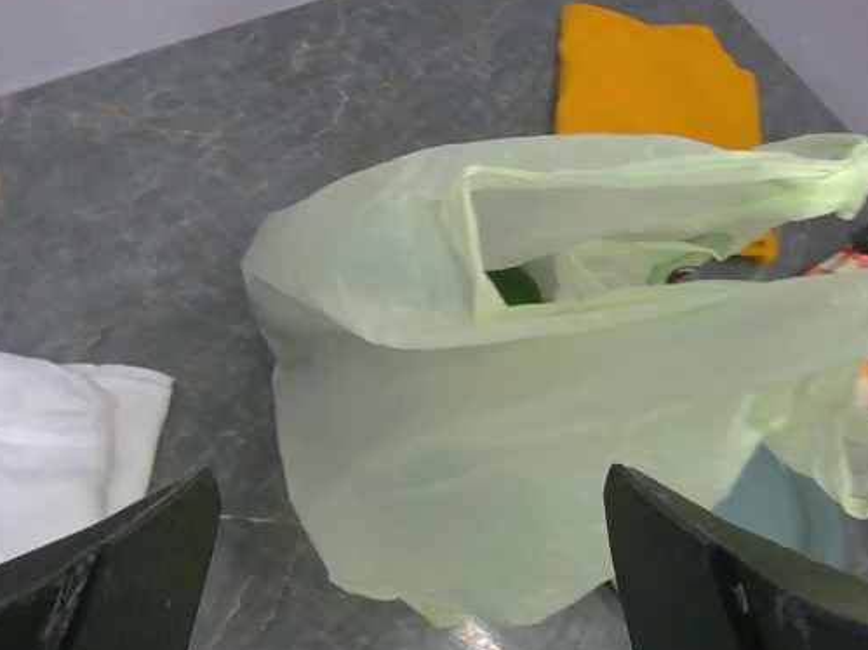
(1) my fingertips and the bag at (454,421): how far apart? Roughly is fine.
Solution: around 0.13 meters
